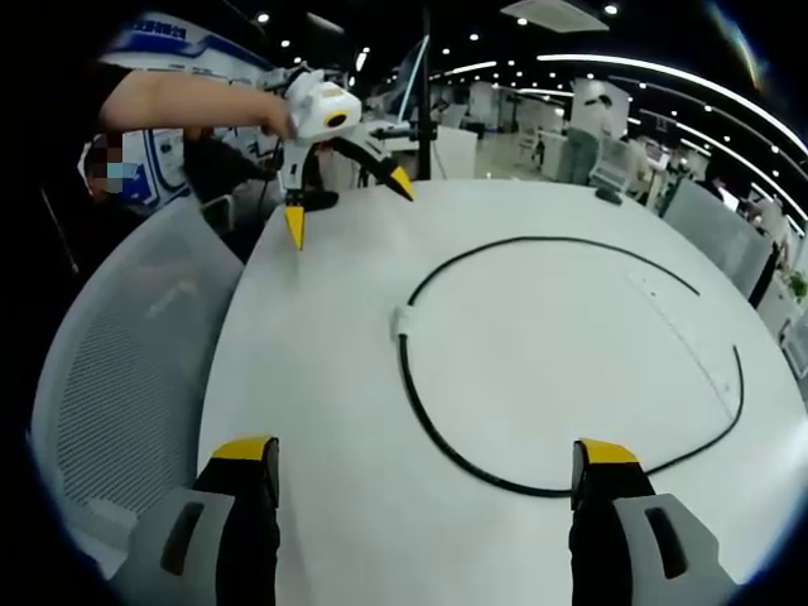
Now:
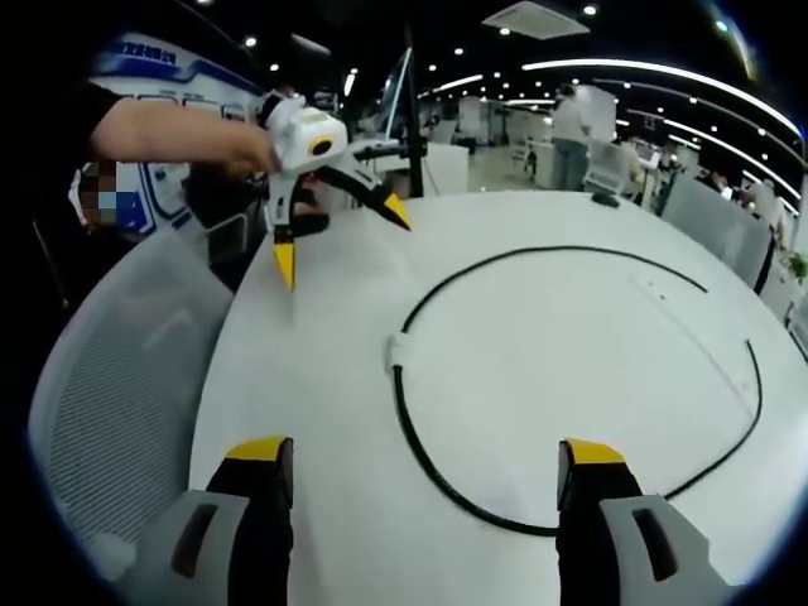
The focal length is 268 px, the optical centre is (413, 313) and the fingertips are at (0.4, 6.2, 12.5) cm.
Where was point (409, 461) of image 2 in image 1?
[412, 423]
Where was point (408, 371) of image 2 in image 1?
[413, 341]
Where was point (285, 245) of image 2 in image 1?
[297, 208]
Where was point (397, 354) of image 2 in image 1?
[403, 324]
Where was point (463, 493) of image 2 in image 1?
[459, 451]
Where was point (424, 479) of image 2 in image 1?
[426, 439]
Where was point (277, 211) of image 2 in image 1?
[289, 177]
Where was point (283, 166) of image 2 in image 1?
[298, 134]
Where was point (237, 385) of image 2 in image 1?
[248, 353]
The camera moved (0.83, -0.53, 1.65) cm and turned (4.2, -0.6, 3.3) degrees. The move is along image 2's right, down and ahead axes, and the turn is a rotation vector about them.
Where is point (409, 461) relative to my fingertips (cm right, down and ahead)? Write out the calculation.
Same point in image 1: (412, 423)
Lens distortion: too large to triangulate
Estimated depth ≈ 16.2 cm
Right of the camera ≈ -0.3 cm
Down from the camera ≈ 10.1 cm
Offset = (right, down, depth) - fingertips = (-0.3, 10.1, 16.2) - (0.4, 6.2, 12.5) = (-0.7, 3.9, 3.7) cm
Would the fingertips close on that exact spot? no
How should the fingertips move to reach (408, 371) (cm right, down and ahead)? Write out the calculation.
Same point in image 1: (413, 341)
Lens distortion: small
Without the rotation = (413, 341) rotated by (-4.2, 0.6, -3.3) degrees = (418, 361)
Parallax in x = 418 - 408 = 10 px
Pixels from centre = 418 - 413 = 5 px
Depth = (focal length * move right - pixels from centre * move ahead) / parallax = (268 * 0.83 - 5 * 1.65) / 10 = (222.44 - 8.25) / 10 = 214.19 / 10 = 21.4 cm
Right of the camera ≈ -0.4 cm
Down from the camera ≈ 4.8 cm
Offset = (right, down, depth) - fingertips = (-0.4, 4.8, 21.4) - (0.4, 6.2, 12.5) = (-0.8, -1.4, 8.9) cm
Would the fingertips close on that exact spot? no
